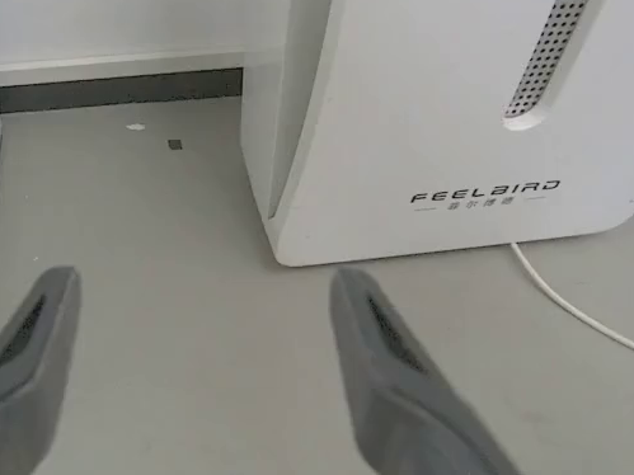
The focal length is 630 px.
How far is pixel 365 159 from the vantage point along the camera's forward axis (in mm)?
545

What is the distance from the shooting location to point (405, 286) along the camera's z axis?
2.173 feet

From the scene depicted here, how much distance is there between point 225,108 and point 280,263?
0.29m

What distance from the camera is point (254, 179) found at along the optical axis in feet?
2.18

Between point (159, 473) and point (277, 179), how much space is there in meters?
0.28

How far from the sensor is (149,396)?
0.53 metres

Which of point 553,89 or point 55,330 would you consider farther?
point 553,89

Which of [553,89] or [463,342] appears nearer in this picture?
[553,89]

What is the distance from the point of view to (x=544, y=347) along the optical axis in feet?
2.08

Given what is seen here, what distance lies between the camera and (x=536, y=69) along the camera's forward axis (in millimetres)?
521

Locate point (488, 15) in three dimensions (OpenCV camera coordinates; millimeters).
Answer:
(115, -153, 465)

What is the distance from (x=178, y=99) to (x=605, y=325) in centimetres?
57.4

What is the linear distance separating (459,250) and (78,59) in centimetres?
52.1

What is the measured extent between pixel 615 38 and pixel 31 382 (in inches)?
20.82

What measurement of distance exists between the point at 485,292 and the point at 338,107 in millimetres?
280

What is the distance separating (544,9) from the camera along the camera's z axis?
473 millimetres

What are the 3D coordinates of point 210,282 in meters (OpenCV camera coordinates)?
(-0.109, 0.045, 0.633)

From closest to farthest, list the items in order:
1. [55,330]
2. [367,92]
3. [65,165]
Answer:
1. [55,330]
2. [367,92]
3. [65,165]

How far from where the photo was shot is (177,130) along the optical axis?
2.647 feet

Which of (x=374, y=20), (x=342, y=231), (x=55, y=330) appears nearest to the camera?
(x=55, y=330)

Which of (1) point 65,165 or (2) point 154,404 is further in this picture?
(1) point 65,165

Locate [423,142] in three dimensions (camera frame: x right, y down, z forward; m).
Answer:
(0.085, -0.078, 0.545)

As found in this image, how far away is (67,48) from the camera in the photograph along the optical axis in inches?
29.95
